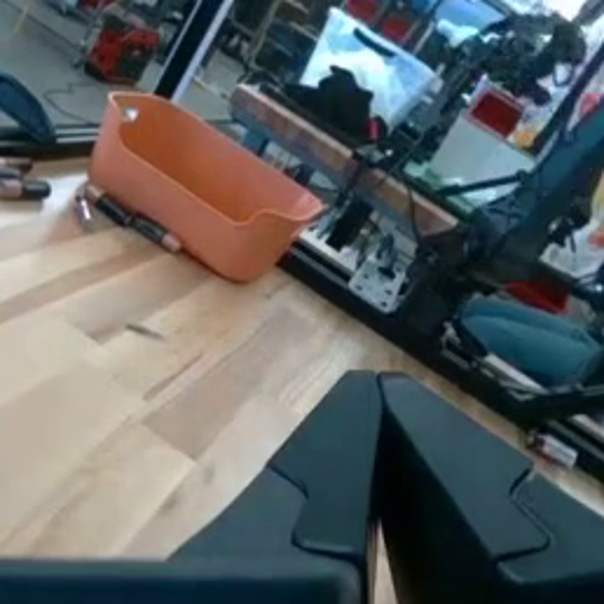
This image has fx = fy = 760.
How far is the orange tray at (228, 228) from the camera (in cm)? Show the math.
Actual size: about 19.3 cm
Edges: (103, 121), (287, 249)
Apparent size = sqrt((287 - 103)^2 + (249 - 121)^2) = 224 px
Depth = focal length * actual size / apparent size = 760 * 19.3 / 224 = 65.5 cm
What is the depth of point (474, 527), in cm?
6.4
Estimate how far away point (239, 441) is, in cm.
45.3
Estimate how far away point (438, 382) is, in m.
0.736
